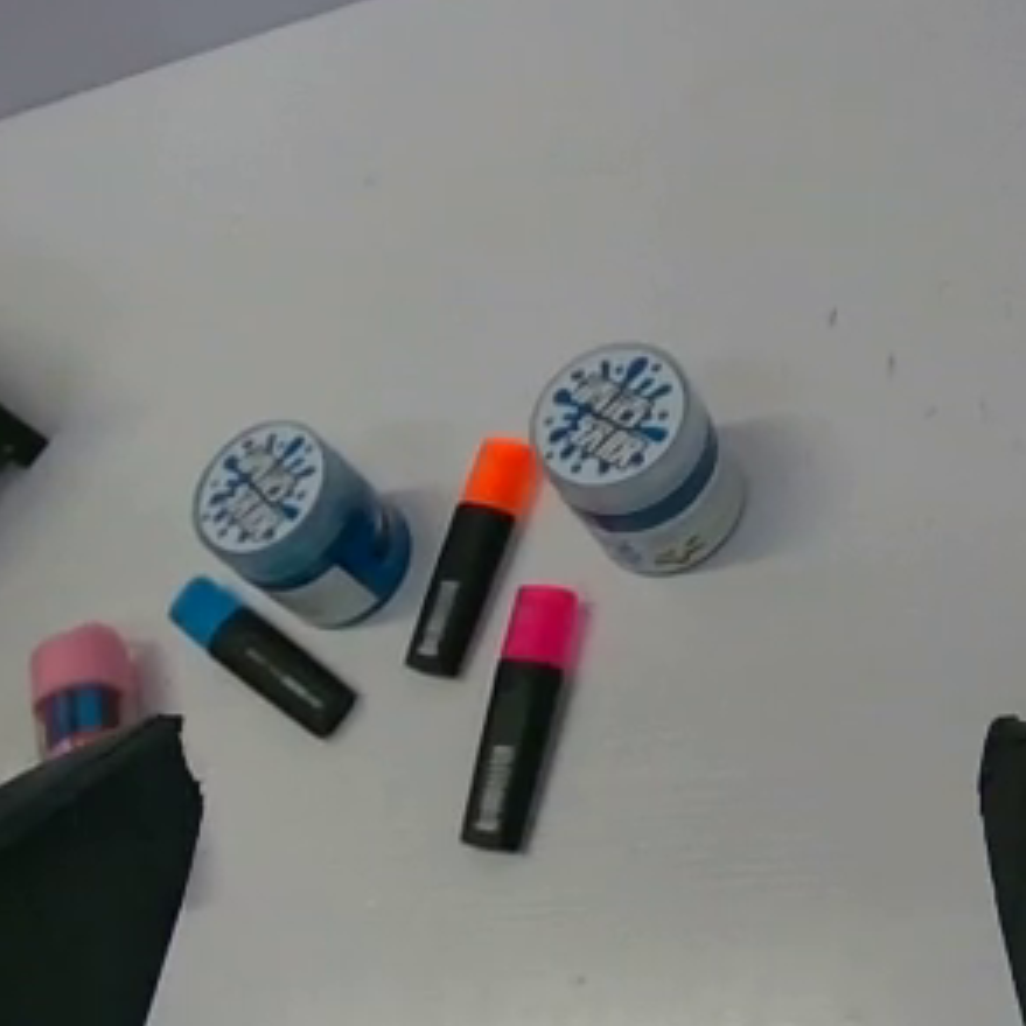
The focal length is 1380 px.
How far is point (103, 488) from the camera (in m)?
0.681
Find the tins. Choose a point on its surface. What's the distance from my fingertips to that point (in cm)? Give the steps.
Where the fingertips would meet: pixel (582, 751), depth ≈ 14.9 cm
Tins: pixel (639, 446), depth ≈ 49.1 cm
Ahead = object depth − fingertip depth = 49.1 − 14.9 = 34.2 cm
Right of the fingertips ≈ 0.7 cm
Down from the fingertips ≈ -6.5 cm
Straight-line distance = √(ahead² + right² + down²) = √(34.2² + 0.7² + (-6.5)²) = 34.8 cm
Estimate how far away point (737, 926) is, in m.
0.476
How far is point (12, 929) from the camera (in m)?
0.107
